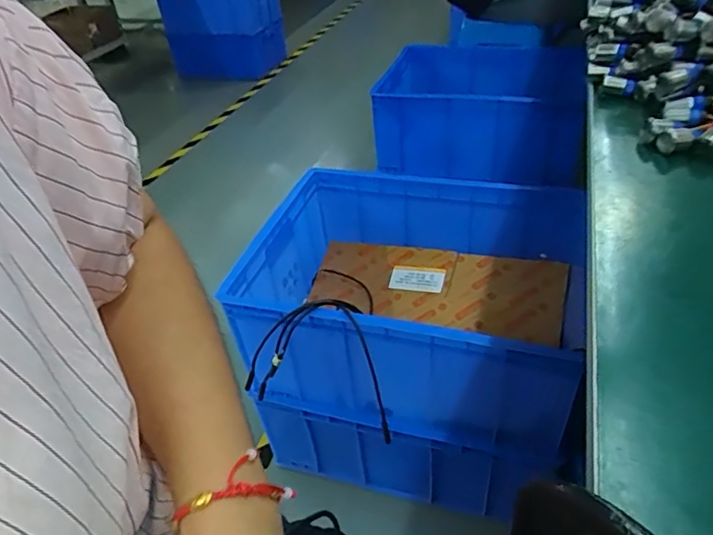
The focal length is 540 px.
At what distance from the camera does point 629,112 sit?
0.56 meters

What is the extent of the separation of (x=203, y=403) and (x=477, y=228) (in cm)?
81.8

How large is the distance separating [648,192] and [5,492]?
0.50 meters

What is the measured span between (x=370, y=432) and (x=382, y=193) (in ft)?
1.48

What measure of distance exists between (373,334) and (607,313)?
299 mm

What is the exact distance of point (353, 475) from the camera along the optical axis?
1.01 metres

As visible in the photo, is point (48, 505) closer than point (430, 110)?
Yes

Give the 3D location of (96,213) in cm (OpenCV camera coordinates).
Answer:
(-12.8, -2.7, 26.5)

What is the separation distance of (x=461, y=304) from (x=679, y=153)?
1.723 ft

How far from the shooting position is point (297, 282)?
3.397ft

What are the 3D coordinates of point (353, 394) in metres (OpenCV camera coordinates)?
(-0.004, 0.198, 0.847)

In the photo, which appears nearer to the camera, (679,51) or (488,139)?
(679,51)

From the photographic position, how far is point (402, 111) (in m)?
1.38

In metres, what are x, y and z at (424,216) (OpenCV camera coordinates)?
(0.133, -0.100, 1.069)

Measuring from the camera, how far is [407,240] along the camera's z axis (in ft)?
3.66

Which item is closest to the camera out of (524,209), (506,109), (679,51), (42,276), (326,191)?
(42,276)

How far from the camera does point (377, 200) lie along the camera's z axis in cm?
107.7

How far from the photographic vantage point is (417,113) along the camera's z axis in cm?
137.1

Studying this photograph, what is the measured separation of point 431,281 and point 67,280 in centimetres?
81.8

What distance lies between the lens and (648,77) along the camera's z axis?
546 millimetres

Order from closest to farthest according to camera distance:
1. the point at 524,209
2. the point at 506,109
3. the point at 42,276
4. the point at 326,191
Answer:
the point at 42,276
the point at 524,209
the point at 326,191
the point at 506,109

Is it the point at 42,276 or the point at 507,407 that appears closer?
the point at 42,276

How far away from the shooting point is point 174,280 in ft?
1.13
